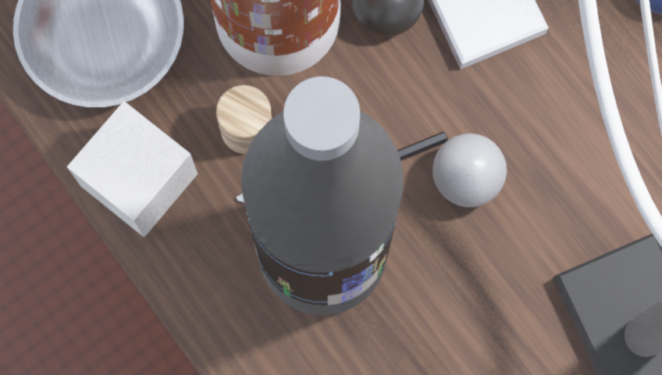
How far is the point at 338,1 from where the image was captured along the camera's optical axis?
855mm

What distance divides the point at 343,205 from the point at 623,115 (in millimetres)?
299

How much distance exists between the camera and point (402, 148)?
0.889 meters

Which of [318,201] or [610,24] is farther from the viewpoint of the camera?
[610,24]

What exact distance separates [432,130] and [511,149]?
4.9 centimetres

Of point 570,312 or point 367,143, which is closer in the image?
point 367,143

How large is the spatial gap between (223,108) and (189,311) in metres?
0.120

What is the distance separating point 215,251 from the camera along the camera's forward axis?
34.63 inches

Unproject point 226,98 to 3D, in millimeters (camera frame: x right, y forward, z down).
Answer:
(-60, 859, -51)

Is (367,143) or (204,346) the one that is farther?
(204,346)

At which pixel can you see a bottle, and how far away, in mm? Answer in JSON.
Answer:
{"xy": [322, 198], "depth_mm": 651}

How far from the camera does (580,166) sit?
2.926 ft

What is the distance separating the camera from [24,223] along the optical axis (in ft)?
5.184

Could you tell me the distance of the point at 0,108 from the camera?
5.275 ft

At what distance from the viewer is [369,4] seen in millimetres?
874

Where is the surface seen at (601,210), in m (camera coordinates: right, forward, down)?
(0.160, 0.886, 0.014)

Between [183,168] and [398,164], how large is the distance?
0.193 metres

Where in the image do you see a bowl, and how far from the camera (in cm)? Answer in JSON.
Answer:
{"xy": [97, 47], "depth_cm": 90.3}

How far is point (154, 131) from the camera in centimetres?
84.5
